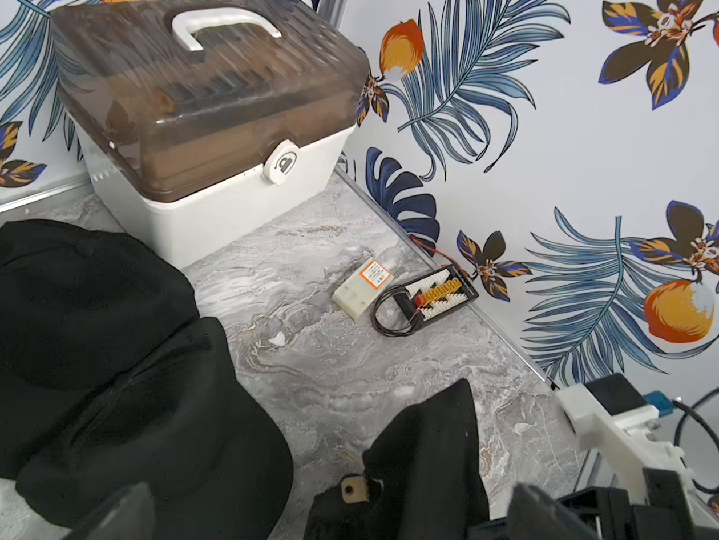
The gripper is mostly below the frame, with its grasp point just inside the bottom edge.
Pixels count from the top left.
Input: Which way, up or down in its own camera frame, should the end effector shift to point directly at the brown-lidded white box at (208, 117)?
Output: up
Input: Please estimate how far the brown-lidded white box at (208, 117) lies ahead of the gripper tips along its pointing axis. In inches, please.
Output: 13.0
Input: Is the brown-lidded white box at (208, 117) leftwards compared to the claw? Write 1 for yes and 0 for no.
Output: 1
